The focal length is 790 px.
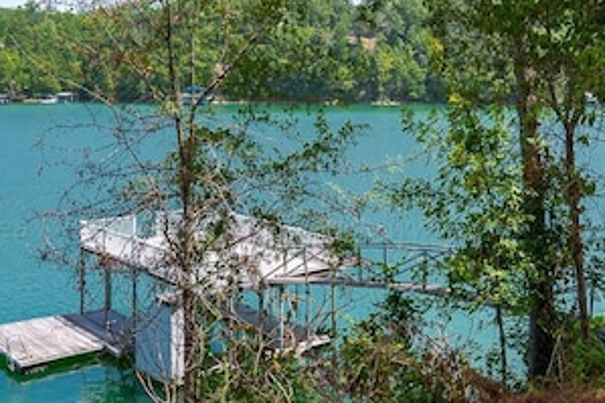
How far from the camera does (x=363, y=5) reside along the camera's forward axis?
949 centimetres

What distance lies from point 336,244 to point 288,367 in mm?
1785

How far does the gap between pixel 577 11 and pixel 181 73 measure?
3.62 m

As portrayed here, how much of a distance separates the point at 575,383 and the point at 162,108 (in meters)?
4.01

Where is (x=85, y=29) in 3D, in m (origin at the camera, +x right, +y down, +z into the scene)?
(-1.73, -1.37, 6.27)

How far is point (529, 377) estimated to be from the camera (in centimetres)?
886

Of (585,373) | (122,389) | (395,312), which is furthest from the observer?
(122,389)

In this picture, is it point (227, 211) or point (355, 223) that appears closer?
point (227, 211)

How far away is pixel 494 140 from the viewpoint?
27.3 feet

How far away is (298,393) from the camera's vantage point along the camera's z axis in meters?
6.56

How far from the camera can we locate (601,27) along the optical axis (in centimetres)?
731

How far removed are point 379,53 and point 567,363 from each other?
212 inches

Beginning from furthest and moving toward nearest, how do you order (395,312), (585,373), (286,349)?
(395,312) → (585,373) → (286,349)

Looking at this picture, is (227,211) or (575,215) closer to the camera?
(227,211)

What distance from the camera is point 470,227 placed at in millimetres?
8438

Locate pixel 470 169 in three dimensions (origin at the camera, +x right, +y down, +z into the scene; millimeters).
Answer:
(1722, -327, 8176)

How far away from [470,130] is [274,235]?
280cm

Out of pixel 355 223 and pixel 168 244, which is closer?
pixel 168 244

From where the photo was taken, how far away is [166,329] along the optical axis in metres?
17.0

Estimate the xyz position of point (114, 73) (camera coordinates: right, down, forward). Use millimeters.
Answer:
(-1507, -1016, 6284)

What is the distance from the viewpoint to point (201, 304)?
562 centimetres

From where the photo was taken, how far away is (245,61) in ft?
22.4

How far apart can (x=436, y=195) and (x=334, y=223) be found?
5.61 ft
